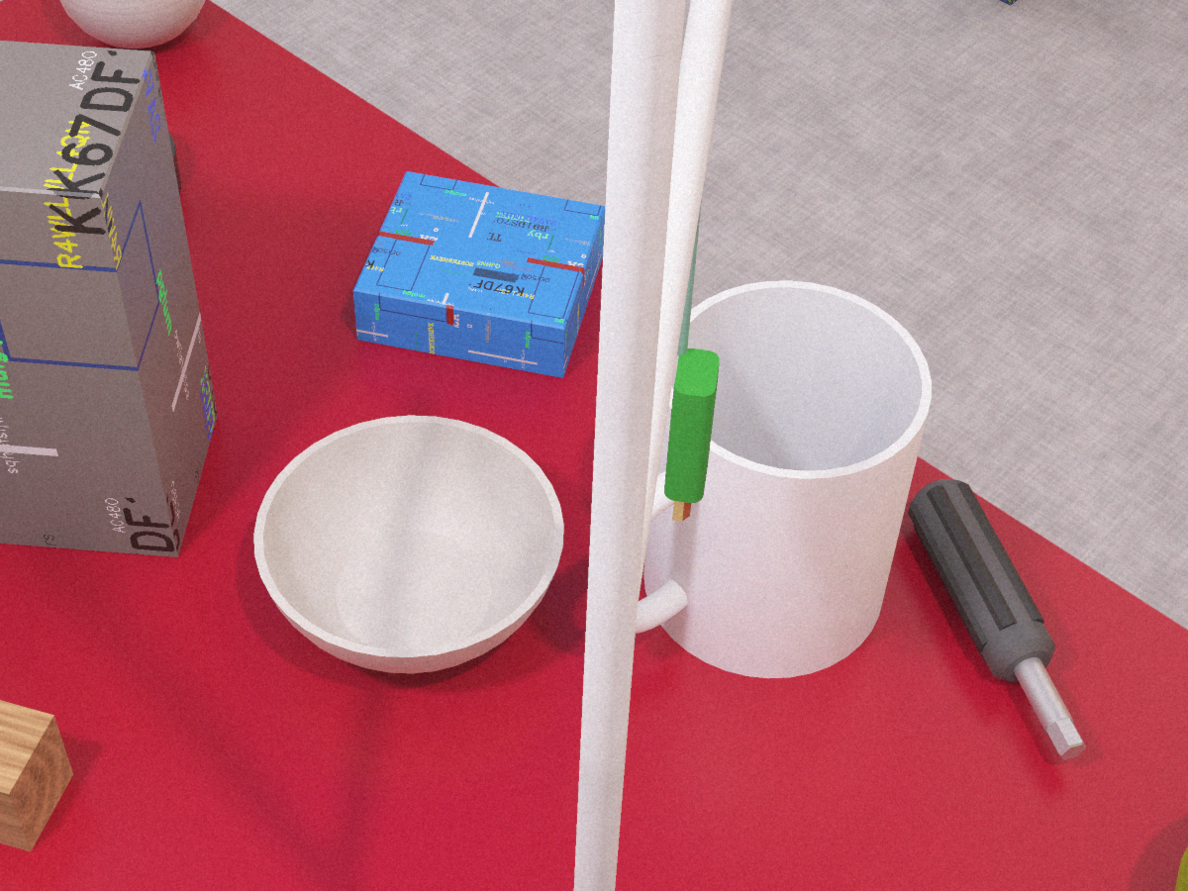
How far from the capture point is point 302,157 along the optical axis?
804 mm

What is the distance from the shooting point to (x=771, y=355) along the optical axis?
63.8 cm

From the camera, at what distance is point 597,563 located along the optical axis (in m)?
0.321

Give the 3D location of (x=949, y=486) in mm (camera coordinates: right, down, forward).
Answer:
(123, 14, 665)

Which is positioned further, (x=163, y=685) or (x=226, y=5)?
(x=226, y=5)

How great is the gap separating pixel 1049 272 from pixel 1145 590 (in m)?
0.345

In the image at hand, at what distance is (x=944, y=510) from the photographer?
658 mm

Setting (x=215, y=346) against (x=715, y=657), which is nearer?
(x=715, y=657)

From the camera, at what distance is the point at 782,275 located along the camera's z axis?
65.68 inches

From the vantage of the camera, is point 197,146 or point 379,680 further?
point 197,146

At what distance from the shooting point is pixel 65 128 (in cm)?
55.8

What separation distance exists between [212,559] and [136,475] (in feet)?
0.157

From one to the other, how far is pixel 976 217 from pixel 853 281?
0.146 m

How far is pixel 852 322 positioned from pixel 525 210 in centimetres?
17.7

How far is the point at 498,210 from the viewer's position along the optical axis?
74.5 centimetres

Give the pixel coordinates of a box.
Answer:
(480, 273)

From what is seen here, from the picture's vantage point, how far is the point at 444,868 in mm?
589

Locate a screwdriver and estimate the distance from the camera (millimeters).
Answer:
(992,601), 633 millimeters

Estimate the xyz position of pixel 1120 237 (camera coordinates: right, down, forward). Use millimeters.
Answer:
(468, -185, 1714)
